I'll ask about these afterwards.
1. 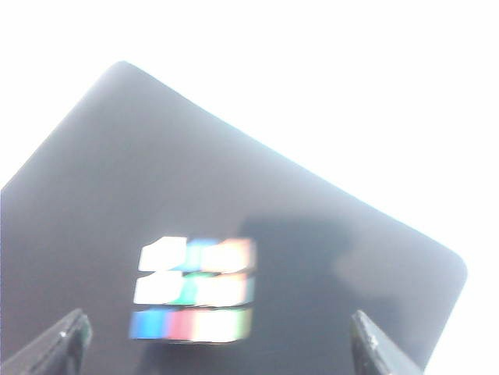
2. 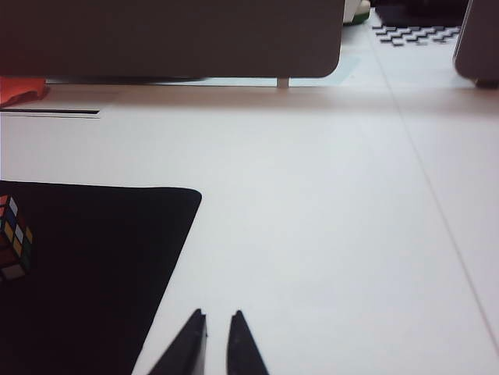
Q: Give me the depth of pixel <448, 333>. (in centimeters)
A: 27.7 cm
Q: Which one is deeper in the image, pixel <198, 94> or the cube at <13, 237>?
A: Pixel <198, 94>
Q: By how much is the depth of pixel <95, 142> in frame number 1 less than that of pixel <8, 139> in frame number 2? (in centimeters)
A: 26.0 cm
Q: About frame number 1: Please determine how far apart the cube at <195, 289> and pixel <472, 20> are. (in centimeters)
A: 34.1 cm
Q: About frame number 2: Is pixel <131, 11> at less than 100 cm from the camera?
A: Yes
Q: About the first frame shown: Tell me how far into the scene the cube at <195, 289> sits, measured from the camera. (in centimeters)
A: 21.3 cm
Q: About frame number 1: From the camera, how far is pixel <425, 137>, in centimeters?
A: 30.1 cm
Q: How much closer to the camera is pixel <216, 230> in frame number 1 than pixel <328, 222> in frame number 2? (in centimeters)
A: 10.2 cm
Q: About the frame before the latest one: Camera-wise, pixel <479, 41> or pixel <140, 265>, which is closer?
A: Pixel <140, 265>
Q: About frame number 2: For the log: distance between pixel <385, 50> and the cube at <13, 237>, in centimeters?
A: 84.6 cm
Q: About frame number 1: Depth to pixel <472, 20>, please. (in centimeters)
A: 32.8 cm
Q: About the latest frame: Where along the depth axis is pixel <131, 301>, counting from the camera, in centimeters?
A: 30.8 cm
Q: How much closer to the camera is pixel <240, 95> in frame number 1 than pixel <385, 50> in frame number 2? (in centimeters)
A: 54.3 cm
